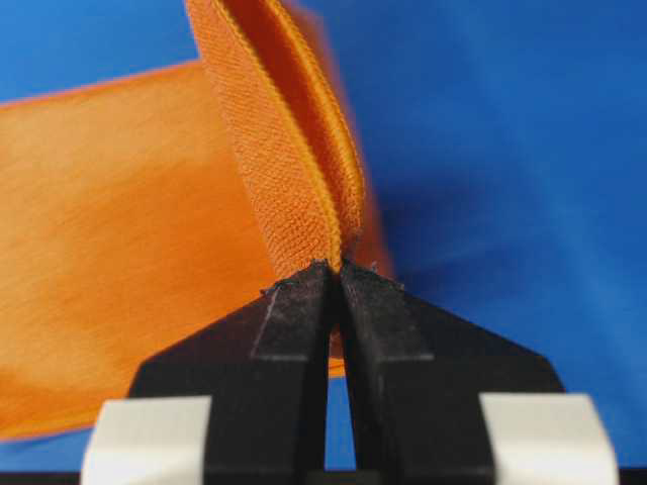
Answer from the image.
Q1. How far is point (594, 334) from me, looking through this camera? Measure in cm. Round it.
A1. 26 cm.

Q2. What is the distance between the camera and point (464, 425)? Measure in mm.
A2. 73 mm.

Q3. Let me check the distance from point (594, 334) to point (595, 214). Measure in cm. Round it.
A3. 5 cm.

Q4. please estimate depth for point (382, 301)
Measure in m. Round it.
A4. 0.11 m.

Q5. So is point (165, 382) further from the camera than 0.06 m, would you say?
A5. Yep.

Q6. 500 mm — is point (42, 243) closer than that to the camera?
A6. Yep.

